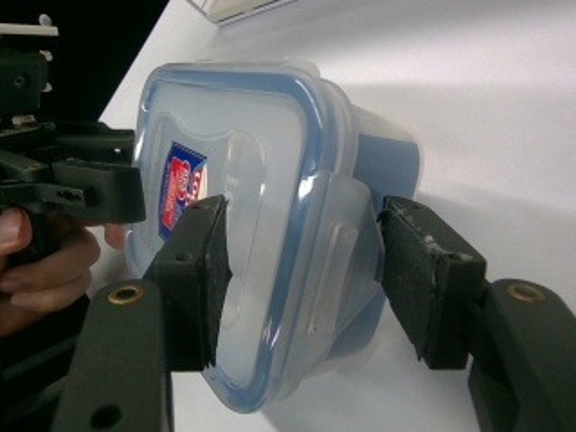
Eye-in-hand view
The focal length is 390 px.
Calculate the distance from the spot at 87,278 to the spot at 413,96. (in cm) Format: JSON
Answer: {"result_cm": 21.3}
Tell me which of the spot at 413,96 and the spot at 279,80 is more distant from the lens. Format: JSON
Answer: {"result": "spot at 413,96"}
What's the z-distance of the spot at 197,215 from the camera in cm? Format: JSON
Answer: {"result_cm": 8.6}
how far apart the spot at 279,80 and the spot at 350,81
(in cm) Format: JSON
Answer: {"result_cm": 11.8}
